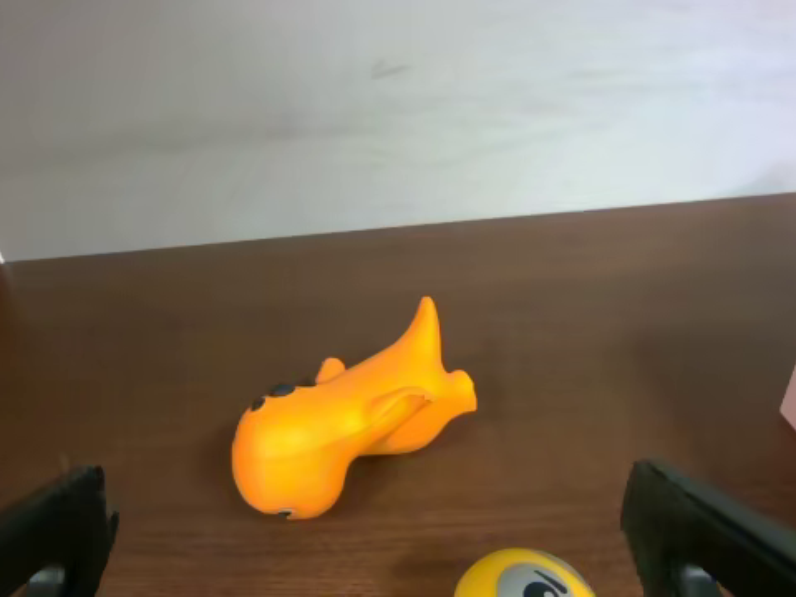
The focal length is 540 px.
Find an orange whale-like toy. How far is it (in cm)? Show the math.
Location: (377, 407)
Opposite edges: (237, 487), (442, 363)
Size in the image = √((442 - 237)² + (487 - 363)²) = 240 px
Real size ≈ 12.9 cm
Distance from the camera = focal length · real size / size in the image = 540 · 12.9 / 240 = 29.0 cm
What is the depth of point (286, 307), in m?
0.501
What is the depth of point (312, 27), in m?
0.533
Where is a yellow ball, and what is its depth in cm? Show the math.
Location: (516, 572)
Opposite edges: (466, 572), (577, 572)
Size in the image = 577 - 466 = 111 px
Real size ≈ 4.1 cm
Distance from the camera = focal length · real size / size in the image = 540 · 4.1 / 111 = 19.9 cm
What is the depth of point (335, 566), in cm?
26.8
